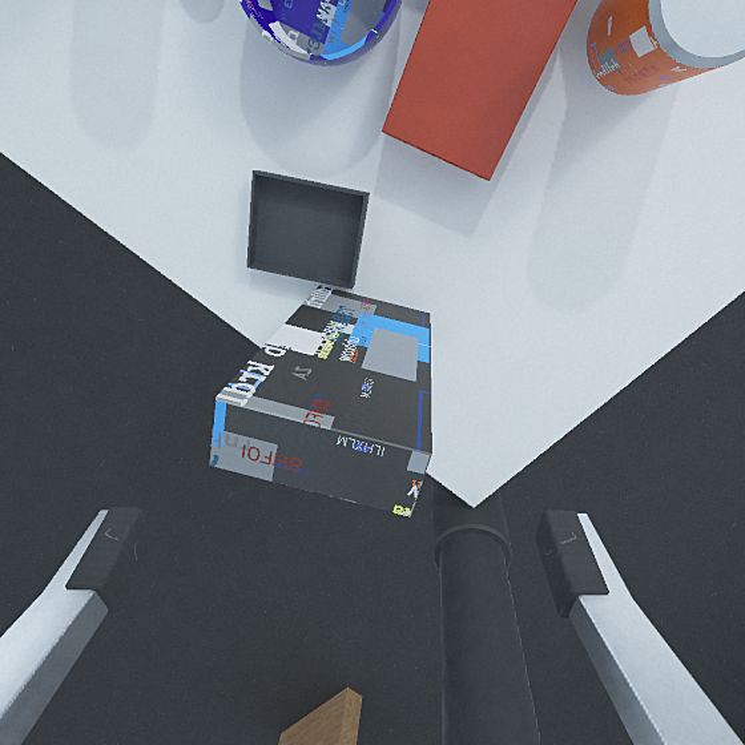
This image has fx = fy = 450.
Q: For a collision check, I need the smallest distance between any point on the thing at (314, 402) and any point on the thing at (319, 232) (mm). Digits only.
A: 6
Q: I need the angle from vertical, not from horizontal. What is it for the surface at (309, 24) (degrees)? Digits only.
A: 90
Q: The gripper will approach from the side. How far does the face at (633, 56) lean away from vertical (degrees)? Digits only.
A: 0
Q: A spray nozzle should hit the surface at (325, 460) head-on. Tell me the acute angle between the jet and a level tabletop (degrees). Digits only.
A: 90
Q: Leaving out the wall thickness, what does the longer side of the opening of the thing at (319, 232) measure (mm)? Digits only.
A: 92
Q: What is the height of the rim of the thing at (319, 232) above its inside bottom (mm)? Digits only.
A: 14
